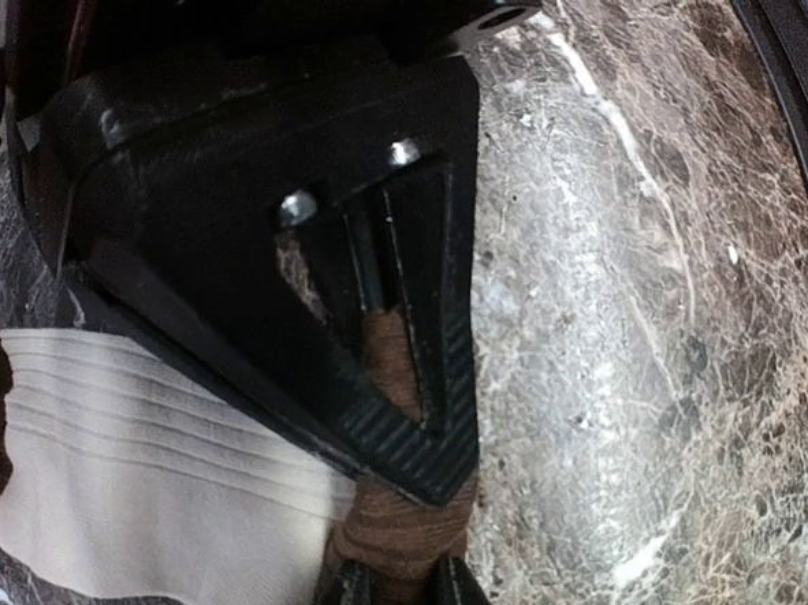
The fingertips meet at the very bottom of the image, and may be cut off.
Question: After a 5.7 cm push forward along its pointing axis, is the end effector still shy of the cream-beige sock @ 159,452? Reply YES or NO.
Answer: NO

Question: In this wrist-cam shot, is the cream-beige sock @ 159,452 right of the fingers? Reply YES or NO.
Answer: NO

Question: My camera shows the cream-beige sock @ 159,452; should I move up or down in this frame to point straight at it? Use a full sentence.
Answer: In the camera picture, the jaws need to travel toward the cream-beige sock @ 159,452 by going up.

